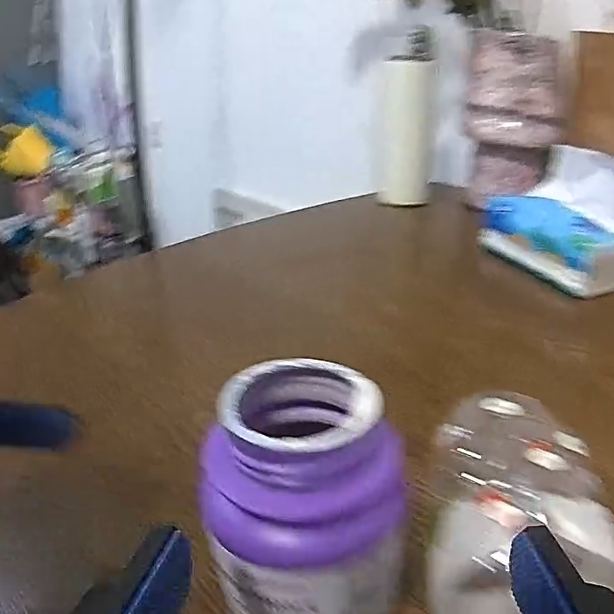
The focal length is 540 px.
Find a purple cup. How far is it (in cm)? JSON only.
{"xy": [305, 512], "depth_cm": 13.4}
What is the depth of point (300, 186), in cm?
108.4
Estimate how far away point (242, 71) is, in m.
1.063
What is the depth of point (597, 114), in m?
0.529
